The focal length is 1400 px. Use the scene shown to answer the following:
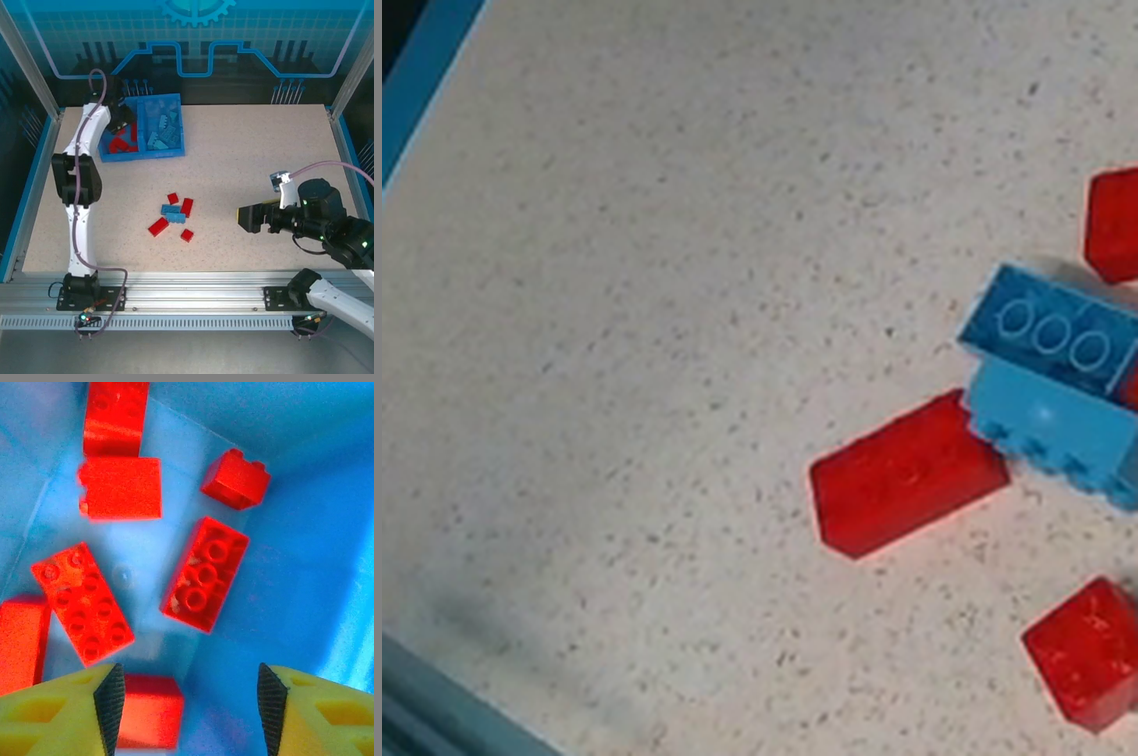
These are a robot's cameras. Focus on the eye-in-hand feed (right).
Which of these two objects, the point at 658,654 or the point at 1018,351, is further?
the point at 658,654

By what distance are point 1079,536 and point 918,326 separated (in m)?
0.11

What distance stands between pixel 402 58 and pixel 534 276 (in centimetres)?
24.9

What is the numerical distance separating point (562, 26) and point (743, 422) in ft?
0.97

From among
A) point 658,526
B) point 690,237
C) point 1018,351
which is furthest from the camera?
point 690,237

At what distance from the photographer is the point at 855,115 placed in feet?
1.88

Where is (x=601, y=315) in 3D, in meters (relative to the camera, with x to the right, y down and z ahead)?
(-0.067, -0.026, 0.622)

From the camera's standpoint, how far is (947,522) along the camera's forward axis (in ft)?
1.51

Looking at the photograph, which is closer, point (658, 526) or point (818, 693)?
point (818, 693)

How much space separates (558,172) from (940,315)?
25.8cm

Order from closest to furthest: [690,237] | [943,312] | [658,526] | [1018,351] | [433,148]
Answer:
1. [1018,351]
2. [943,312]
3. [658,526]
4. [690,237]
5. [433,148]

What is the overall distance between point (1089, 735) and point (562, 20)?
19.39 inches

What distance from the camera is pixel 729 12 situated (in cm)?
65.4

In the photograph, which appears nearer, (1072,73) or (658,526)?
(1072,73)

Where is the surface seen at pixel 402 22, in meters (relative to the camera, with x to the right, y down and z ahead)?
(-0.208, -0.208, 0.860)

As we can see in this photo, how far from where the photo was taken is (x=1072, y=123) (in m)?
0.50

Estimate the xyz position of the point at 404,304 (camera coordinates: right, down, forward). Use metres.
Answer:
(-0.175, -0.036, 0.724)

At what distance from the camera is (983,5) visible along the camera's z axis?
0.55m

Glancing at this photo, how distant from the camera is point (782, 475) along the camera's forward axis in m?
0.52

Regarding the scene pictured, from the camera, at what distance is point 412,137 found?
0.79m

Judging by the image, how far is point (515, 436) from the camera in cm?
62.4

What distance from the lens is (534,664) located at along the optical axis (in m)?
0.56

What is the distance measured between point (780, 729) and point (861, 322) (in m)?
0.15
